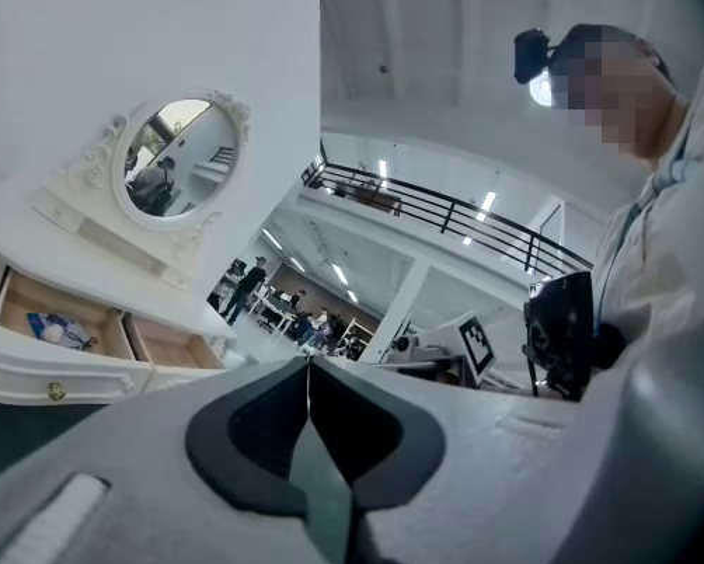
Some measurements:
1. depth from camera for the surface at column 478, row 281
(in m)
About 2.818m
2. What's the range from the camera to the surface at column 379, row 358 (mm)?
About 2335mm
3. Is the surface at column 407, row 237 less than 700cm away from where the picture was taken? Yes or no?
Yes
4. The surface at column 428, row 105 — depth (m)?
About 3.318m
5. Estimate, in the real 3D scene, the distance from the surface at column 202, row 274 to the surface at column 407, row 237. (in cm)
About 268.1cm
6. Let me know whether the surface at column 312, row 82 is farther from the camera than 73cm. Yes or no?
Yes
